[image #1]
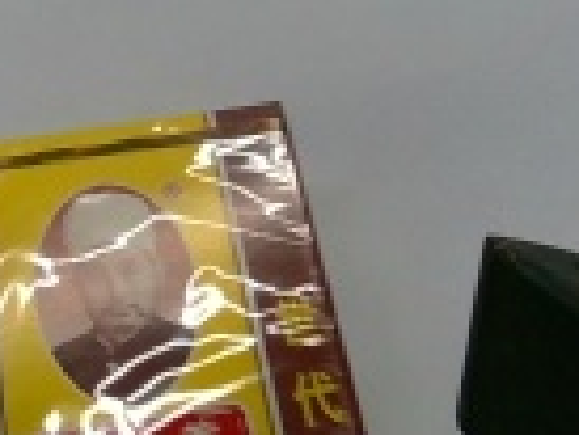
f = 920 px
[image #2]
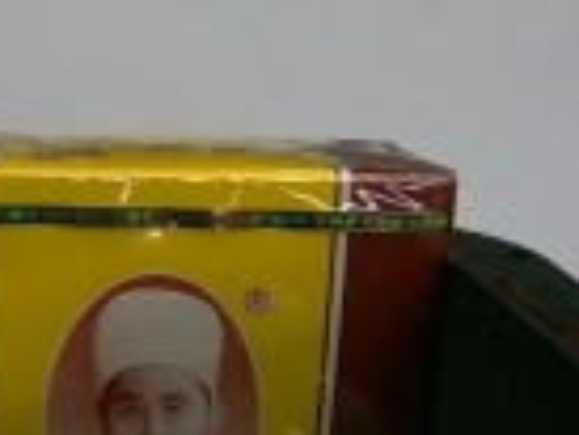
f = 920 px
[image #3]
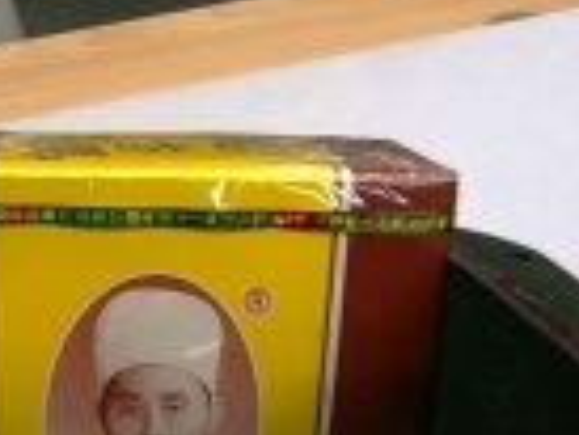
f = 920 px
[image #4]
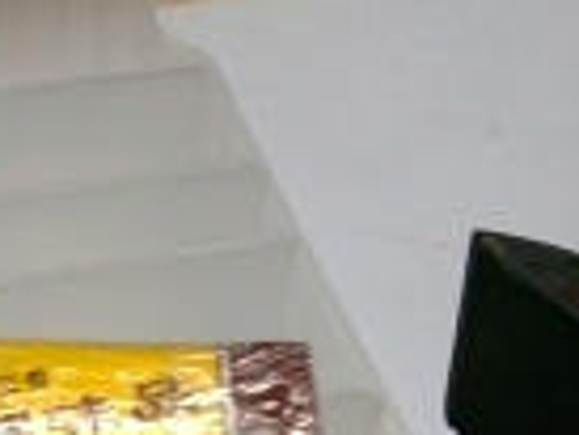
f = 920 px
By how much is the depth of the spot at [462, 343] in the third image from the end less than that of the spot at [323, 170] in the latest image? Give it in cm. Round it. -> 26cm.
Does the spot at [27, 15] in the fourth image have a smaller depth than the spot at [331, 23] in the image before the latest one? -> Yep.
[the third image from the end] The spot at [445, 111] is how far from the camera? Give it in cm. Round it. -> 35cm.
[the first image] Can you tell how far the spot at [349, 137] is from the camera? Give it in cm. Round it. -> 17cm.
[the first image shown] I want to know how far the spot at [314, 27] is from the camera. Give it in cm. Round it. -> 18cm.
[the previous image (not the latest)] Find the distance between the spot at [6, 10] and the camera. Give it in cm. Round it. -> 155cm.
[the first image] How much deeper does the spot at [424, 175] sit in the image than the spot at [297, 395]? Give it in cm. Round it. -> 5cm.
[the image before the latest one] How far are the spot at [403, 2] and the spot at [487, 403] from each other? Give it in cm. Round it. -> 46cm.
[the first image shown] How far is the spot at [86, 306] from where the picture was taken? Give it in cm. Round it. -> 13cm.
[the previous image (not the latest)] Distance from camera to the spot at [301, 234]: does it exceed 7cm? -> Yep.
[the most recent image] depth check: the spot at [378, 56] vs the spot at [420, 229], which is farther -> The spot at [378, 56].
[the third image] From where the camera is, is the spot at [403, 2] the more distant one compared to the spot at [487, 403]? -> Yep.
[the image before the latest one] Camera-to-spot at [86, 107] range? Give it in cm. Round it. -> 40cm.
